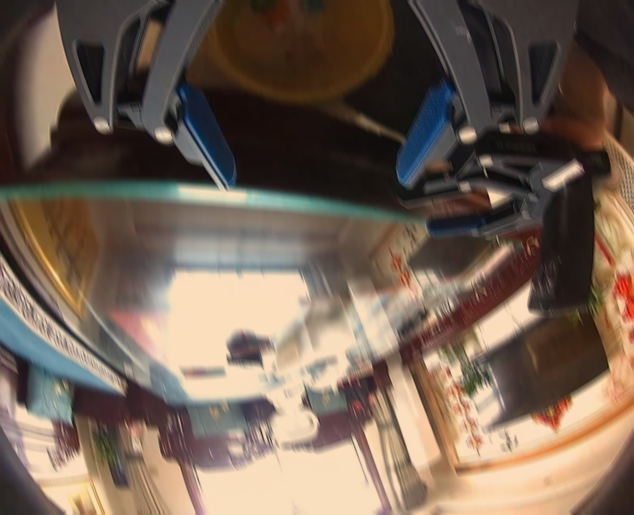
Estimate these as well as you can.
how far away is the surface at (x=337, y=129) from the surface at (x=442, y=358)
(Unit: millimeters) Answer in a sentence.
That's roughly 2408 millimetres.

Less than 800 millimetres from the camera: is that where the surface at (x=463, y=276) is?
Yep.

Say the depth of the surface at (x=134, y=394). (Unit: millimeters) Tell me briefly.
Around 1097 millimetres.

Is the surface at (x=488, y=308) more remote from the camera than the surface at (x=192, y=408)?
Nope.

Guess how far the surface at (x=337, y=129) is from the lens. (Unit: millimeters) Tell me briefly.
Somewhere near 365 millimetres.

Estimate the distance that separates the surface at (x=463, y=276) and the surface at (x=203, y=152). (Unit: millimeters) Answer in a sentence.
It comes to 544 millimetres.

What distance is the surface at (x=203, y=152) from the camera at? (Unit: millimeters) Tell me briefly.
Roughly 85 millimetres.

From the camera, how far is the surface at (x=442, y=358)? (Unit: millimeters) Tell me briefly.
Somewhere near 2009 millimetres.

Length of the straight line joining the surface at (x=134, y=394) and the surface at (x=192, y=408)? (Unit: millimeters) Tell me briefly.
Close to 627 millimetres.

